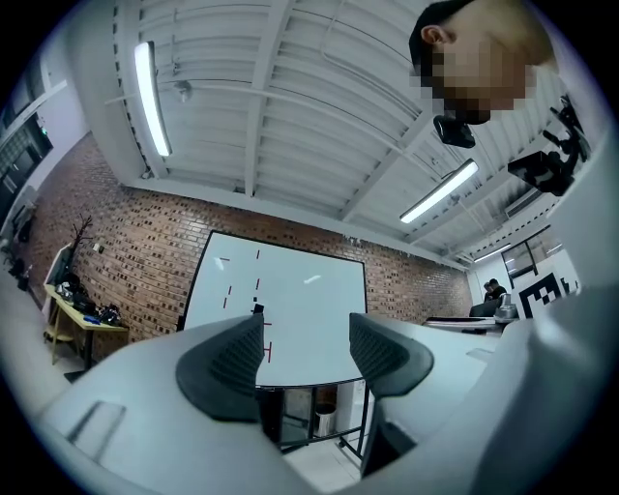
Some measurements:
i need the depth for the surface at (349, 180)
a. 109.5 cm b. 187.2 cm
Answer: b
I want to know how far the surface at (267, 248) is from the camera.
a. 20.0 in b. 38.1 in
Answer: b
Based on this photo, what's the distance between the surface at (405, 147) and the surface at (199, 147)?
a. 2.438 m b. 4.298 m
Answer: a
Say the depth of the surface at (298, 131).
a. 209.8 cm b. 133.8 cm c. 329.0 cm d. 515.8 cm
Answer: b
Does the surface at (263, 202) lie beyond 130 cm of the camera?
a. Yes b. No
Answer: a
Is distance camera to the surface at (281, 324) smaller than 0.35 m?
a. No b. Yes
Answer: a
